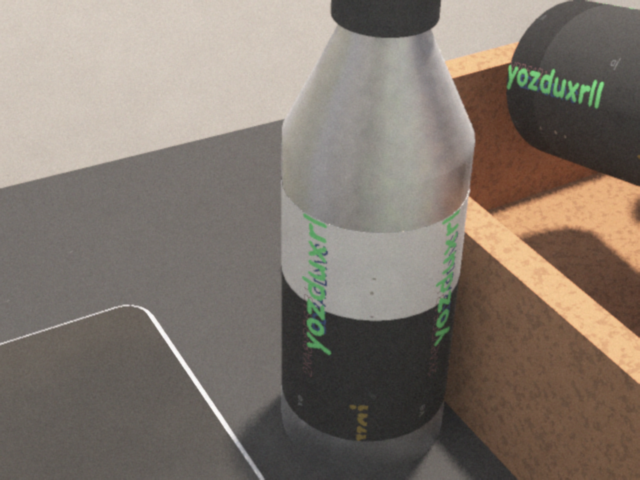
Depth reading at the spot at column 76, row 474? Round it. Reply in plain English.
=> It's roughly 36 cm from the lens.
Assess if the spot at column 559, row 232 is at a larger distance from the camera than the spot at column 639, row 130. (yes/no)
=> Yes.
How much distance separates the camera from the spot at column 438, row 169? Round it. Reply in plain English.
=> I'd say 31 cm.
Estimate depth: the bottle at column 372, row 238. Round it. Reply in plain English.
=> I'd estimate 32 cm.
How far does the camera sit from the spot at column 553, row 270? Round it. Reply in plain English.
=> Maybe 35 cm.
